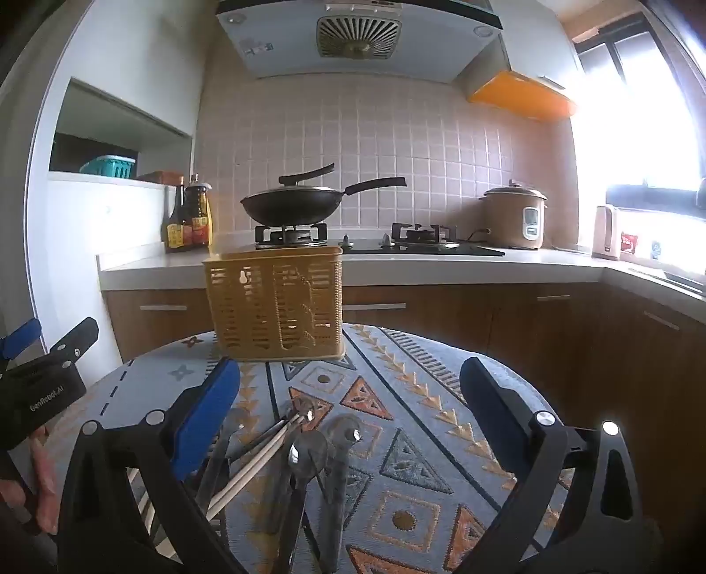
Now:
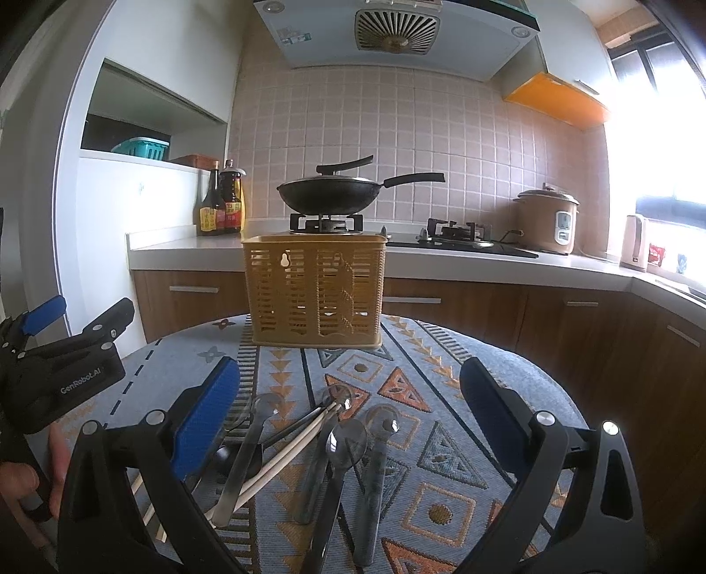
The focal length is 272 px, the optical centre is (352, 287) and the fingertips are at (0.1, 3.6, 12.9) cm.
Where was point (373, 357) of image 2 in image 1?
[337, 367]
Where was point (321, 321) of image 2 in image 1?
[284, 334]
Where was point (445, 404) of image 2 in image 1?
[408, 411]
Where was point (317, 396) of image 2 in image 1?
[281, 409]
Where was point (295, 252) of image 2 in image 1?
[254, 268]
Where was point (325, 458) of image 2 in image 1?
[288, 469]
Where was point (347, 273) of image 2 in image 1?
[303, 287]
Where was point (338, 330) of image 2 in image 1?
[300, 342]
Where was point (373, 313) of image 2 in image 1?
[334, 324]
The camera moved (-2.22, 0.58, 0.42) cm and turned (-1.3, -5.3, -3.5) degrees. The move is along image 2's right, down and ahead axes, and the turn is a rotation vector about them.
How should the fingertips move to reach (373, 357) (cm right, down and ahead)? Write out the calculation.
In image 1: (337, 367)
Lens distortion: too large to triangulate
Depth by eye ≈ 34.6 cm
Right of the camera ≈ 2.9 cm
Down from the camera ≈ 9.1 cm
From the fingertips = (right, down, depth) - fingertips = (2.9, 9.1, 34.6) - (0.1, 3.6, 12.9) = (2.8, 5.5, 21.7) cm
Between the fingers? no
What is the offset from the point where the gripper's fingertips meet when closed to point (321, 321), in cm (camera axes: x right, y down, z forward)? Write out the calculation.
In image 1: (284, 334)
Lens distortion: too large to triangulate
Depth by eye ≈ 35.5 cm
Right of the camera = (x - centre x) * depth / focal length = (321 - 352) * 35.5 / 272 = -4.0 cm
Down from the camera = (y - centre y) * depth / focal length = (321 - 287) * 35.5 / 272 = 4.4 cm
From the fingertips = (right, down, depth) - fingertips = (-4.0, 4.4, 35.5) - (0.1, 3.6, 12.9) = (-4.1, 0.8, 22.6) cm
Between the fingers? no
